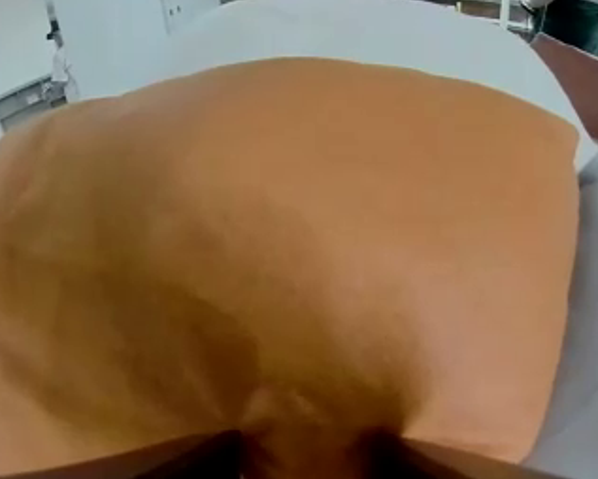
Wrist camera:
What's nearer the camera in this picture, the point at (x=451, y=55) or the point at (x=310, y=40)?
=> the point at (x=451, y=55)
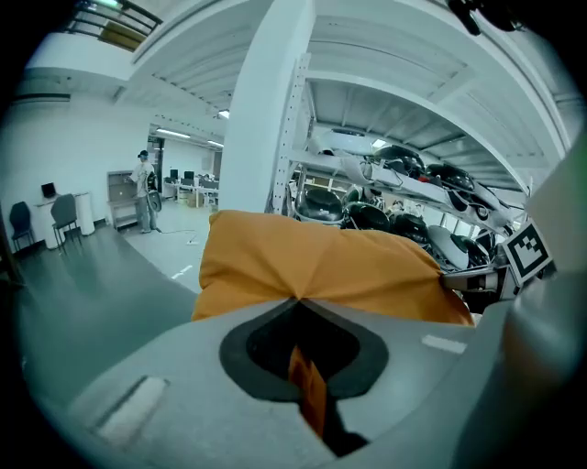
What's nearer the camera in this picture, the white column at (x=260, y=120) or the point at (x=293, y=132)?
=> the white column at (x=260, y=120)
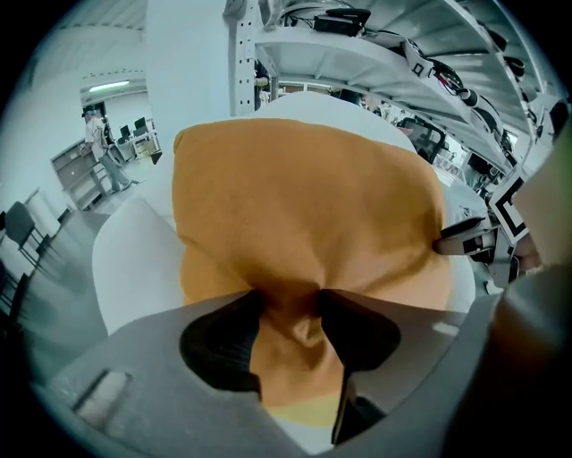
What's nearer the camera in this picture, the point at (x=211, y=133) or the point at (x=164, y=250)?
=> the point at (x=211, y=133)
